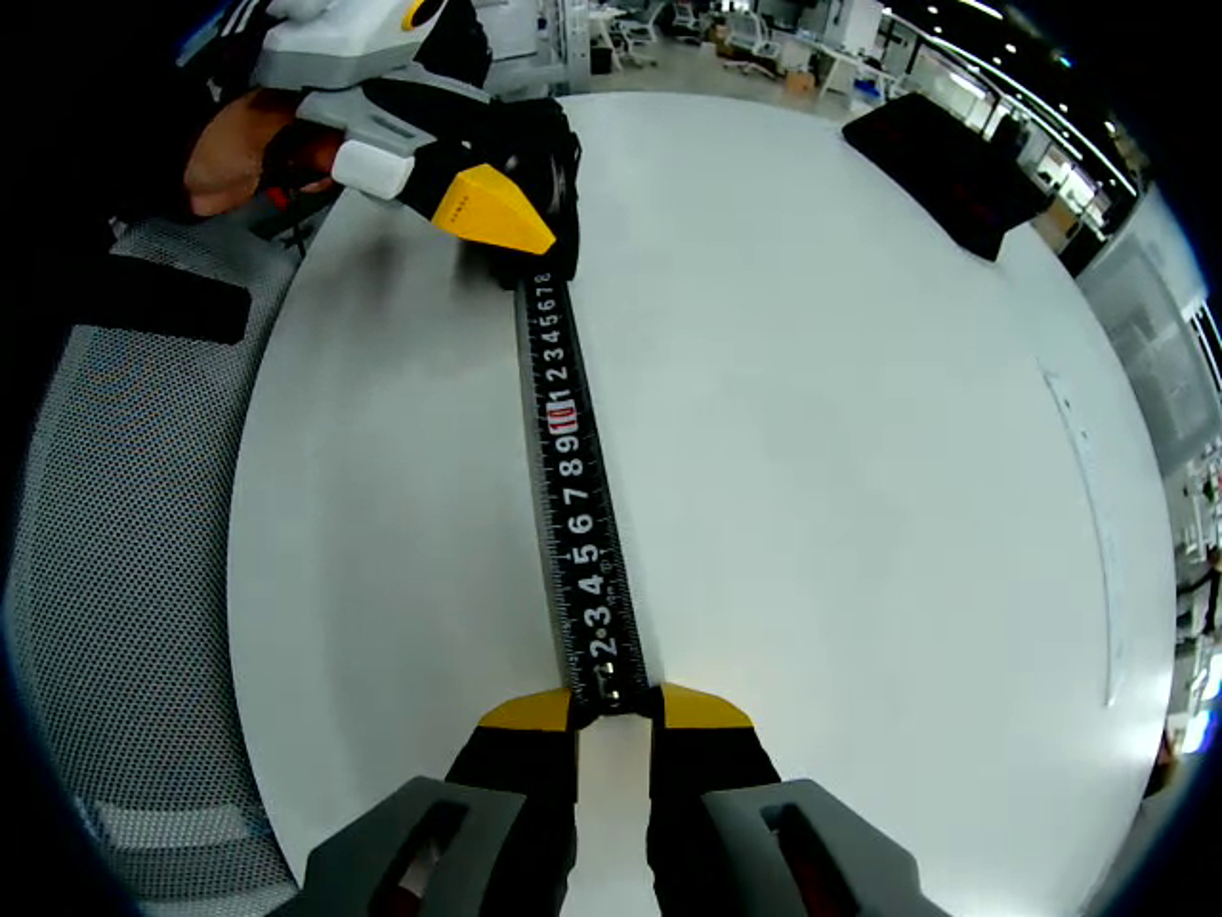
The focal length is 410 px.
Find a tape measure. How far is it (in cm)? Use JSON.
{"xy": [579, 539], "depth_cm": 12.4}
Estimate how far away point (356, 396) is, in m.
0.163
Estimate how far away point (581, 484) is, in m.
0.131
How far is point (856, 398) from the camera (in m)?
0.163
